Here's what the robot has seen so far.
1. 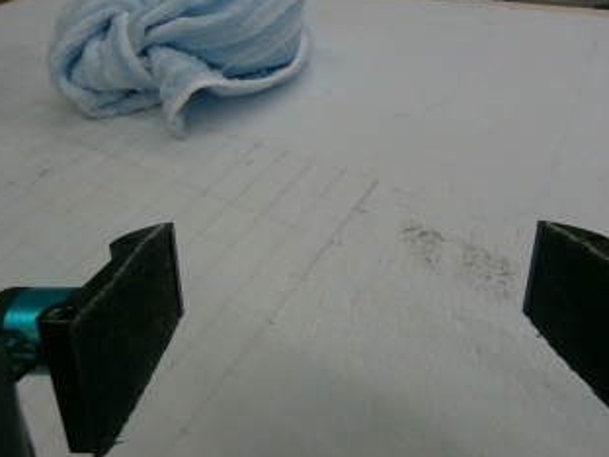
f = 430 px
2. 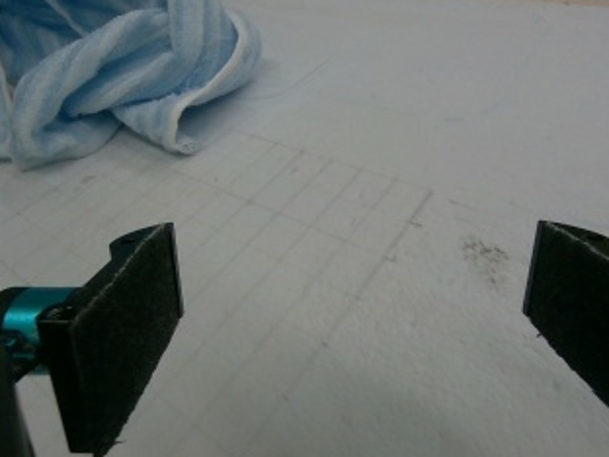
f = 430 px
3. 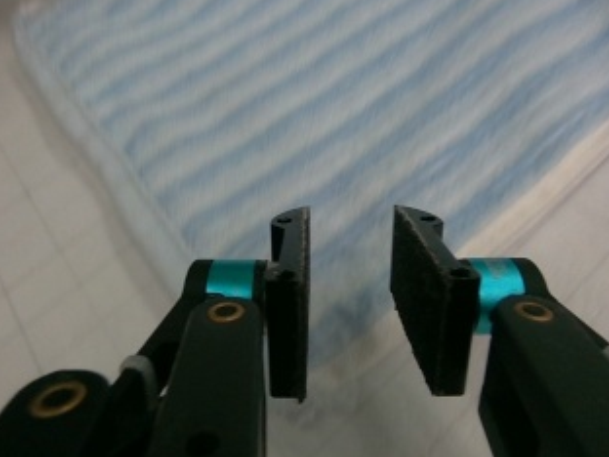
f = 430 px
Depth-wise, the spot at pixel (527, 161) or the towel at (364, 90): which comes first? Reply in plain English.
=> Checking the spot at pixel (527, 161) against the towel at (364, 90), the one with less depth is the spot at pixel (527, 161).
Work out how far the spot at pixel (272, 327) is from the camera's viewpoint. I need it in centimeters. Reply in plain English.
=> Seen from the camera, the spot at pixel (272, 327) lies at a depth of 7.4cm.
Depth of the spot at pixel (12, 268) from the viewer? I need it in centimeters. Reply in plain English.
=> The spot at pixel (12, 268) has a depth from the camera of 16.1cm.
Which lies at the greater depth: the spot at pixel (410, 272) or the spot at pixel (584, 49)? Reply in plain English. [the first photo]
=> Out of the spot at pixel (410, 272) and the spot at pixel (584, 49), the one further from the camera is the spot at pixel (584, 49).
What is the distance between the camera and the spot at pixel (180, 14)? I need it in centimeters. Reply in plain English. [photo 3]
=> The spot at pixel (180, 14) lies at roughly 22.7cm from the camera.
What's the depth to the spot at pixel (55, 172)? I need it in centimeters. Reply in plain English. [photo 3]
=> The estimated depth of the spot at pixel (55, 172) from the camera is 18.3cm.
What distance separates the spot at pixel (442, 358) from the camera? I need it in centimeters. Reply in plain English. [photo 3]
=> The z-distance from the camera to the spot at pixel (442, 358) is 7.3cm.
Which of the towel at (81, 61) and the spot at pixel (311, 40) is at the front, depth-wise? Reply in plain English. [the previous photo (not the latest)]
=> Comparing the towel at (81, 61) with the spot at pixel (311, 40), the nearer to the camera is the towel at (81, 61).
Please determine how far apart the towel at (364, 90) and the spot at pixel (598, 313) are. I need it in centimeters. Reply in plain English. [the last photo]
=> distance from the towel at (364, 90) to the spot at pixel (598, 313) is roughly 11.5cm
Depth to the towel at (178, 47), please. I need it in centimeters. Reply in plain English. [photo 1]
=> The camera sees the towel at (178, 47) at a depth of 26.4cm.
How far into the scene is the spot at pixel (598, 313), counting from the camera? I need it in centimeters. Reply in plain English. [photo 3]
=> The spot at pixel (598, 313) has a depth from the camera of 11.9cm.
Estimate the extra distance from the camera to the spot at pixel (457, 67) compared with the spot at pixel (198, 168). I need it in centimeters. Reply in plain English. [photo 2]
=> The camera's distance to the spot at pixel (457, 67) is greater than its distance to the spot at pixel (198, 168) by 4.3cm.
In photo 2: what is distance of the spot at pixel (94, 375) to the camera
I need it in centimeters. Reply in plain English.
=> Relative to the camera, the spot at pixel (94, 375) sits at a depth of 6.7cm.
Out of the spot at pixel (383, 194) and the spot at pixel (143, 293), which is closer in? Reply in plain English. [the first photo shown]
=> The nearer to the camera, of the spot at pixel (383, 194) and the spot at pixel (143, 293), is the spot at pixel (143, 293).
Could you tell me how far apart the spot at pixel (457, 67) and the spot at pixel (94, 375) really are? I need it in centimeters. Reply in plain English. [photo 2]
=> Between the spot at pixel (457, 67) and the spot at pixel (94, 375), the distance is 29.2cm.
